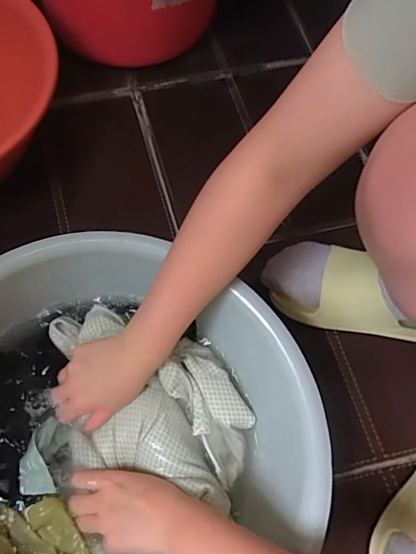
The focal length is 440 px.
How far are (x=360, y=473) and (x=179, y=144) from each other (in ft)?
1.729

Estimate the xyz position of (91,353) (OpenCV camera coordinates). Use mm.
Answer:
(-121, 79, 429)

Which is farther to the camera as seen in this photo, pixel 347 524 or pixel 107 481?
pixel 347 524

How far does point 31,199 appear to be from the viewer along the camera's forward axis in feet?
2.155

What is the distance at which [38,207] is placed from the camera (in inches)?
26.19

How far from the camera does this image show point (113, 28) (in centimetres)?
63.1

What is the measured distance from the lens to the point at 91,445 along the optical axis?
44.0cm

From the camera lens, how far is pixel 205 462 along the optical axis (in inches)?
17.36

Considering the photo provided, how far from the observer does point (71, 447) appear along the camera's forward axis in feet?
1.421

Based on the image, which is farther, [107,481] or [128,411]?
[128,411]

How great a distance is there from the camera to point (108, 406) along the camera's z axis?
44.1 centimetres

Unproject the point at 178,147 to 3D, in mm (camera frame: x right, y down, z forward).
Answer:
(-56, -206, 726)

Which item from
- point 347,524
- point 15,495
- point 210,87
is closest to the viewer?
point 15,495

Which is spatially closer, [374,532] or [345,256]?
[374,532]

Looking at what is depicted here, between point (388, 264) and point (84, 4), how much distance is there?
54.6 cm

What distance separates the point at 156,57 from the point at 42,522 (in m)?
0.662

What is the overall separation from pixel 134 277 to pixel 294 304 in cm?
20.6

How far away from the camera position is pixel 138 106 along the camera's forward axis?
680 millimetres

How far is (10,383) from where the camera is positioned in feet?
1.436

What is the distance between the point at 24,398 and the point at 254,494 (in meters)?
0.255

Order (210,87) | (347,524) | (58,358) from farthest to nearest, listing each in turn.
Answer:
1. (210,87)
2. (347,524)
3. (58,358)

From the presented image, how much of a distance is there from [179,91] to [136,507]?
0.602m

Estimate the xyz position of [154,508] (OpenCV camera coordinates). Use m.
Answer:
(-0.050, 0.208, 0.376)
